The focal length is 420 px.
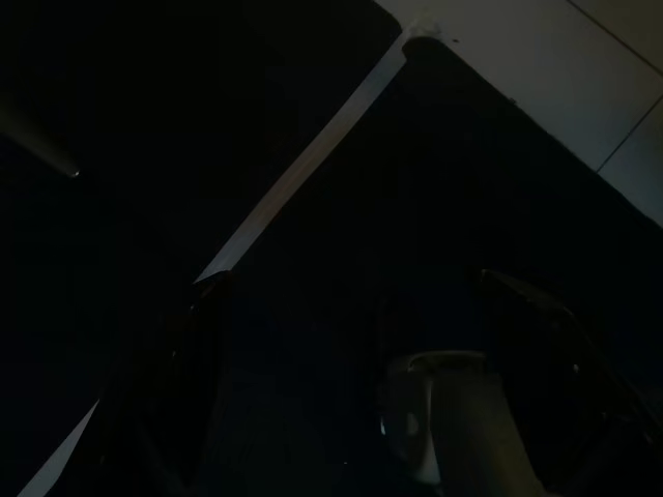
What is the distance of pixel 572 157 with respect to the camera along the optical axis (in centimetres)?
63.9

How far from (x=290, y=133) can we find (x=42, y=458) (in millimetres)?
634

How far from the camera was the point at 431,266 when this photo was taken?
0.639m

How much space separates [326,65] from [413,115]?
0.157 metres

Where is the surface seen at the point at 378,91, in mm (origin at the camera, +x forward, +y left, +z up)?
(649, -71, 239)

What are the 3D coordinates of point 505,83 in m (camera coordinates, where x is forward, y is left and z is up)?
(0.644, -0.266, 0.251)

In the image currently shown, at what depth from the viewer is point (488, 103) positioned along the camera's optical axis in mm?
644

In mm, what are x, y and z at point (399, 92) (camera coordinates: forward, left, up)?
(648, -103, 237)

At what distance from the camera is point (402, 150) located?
0.645 metres

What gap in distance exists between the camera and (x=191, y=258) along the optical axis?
65.1 centimetres

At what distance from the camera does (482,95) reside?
644 mm

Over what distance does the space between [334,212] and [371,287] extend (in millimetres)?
128

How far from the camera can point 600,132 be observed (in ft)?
2.096

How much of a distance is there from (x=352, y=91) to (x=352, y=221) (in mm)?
201

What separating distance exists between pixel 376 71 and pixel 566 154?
318 millimetres

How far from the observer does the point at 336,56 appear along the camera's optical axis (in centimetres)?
65.4

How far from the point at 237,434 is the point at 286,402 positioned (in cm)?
9.0

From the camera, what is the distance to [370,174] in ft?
2.120
